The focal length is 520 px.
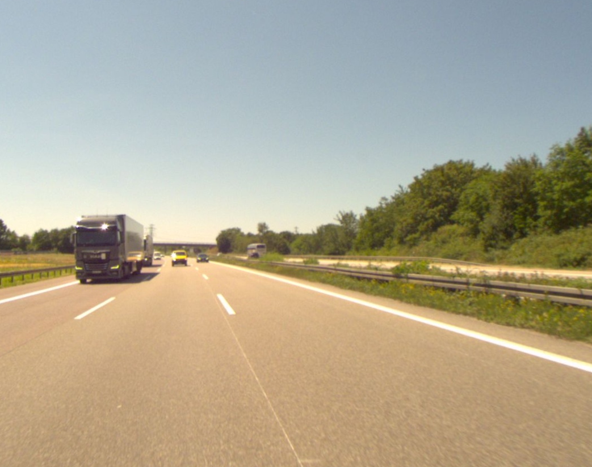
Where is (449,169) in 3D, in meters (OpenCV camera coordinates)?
(18.54, -8.04, 71.92)

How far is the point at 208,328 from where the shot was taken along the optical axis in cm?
1104

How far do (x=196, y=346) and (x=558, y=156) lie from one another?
48.4m

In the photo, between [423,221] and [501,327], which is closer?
[501,327]

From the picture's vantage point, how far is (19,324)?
11.5m

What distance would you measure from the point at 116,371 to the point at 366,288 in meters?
13.9

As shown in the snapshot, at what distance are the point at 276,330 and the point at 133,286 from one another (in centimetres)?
1572

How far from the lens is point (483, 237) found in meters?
54.6

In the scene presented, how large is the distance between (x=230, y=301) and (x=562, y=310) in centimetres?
898

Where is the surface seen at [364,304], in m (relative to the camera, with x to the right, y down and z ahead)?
(1.79, 2.12, 15.64)

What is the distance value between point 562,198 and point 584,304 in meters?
40.8

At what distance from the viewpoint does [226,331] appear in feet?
34.3

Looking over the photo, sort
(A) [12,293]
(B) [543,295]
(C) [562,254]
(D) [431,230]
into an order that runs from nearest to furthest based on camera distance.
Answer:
(B) [543,295] < (A) [12,293] < (C) [562,254] < (D) [431,230]

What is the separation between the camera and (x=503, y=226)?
5344 cm

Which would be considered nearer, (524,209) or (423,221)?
(524,209)

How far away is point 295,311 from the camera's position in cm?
1381

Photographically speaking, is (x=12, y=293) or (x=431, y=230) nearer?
(x=12, y=293)

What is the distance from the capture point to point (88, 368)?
23.1ft

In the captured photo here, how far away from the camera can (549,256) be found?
45.6 meters

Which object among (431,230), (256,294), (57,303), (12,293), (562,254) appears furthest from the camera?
(431,230)

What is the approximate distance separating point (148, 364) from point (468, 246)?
54.7 metres

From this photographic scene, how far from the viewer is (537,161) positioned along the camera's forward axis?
53.8 m

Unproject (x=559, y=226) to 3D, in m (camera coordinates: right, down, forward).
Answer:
(21.75, -0.40, 49.71)
